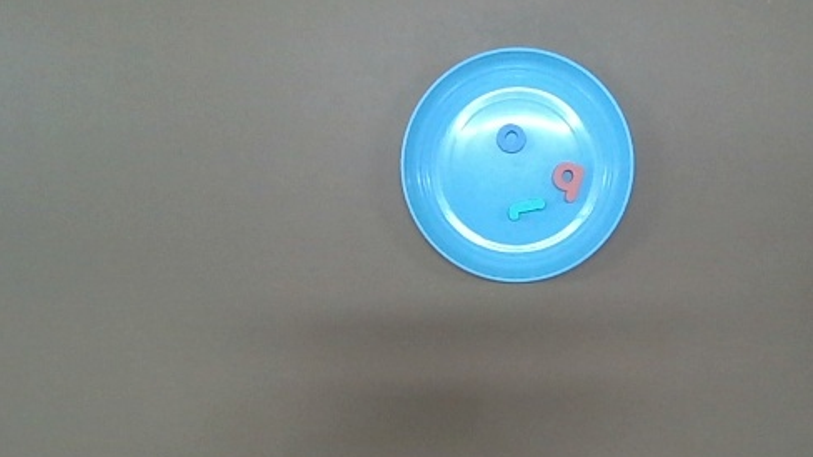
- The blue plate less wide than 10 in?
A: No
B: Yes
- B
